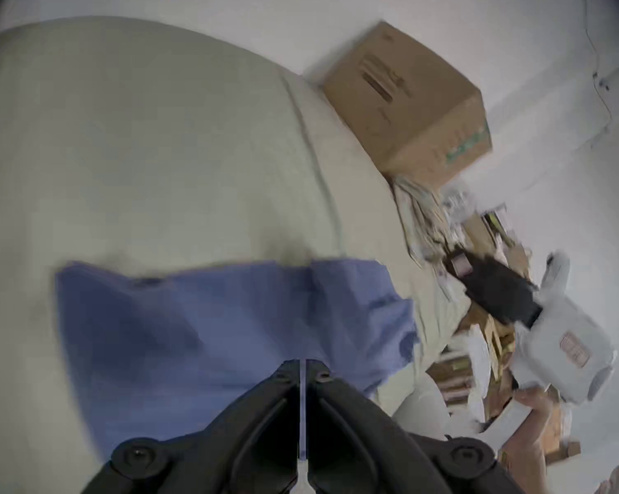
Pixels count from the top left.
In this image, the depth of the point at <404, 126> is roughly 73.7 centimetres.
Seen from the camera, the point at <203, 224> lies at a depth of 23.7 centimetres.
The straight-line distance between the point at <404, 126> and the point at <319, 173> is 51.0 centimetres.
